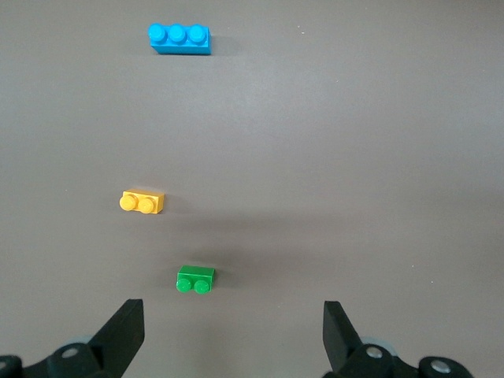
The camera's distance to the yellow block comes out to 522 millimeters.
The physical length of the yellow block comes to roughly 68 millimeters.
